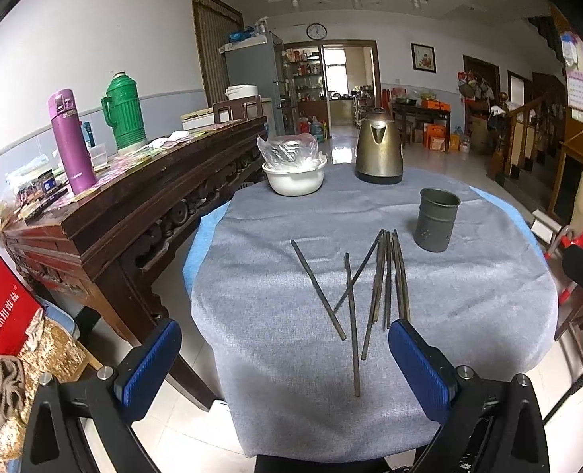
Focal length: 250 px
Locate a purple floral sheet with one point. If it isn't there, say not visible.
not visible

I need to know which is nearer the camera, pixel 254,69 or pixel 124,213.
Pixel 124,213 is in front.

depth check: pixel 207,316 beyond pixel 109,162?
no

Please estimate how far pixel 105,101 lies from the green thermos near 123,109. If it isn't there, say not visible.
About 0.083 m.

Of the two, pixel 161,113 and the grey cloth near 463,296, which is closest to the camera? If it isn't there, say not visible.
The grey cloth near 463,296 sits closer.

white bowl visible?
yes

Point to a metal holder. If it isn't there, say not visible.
437,220

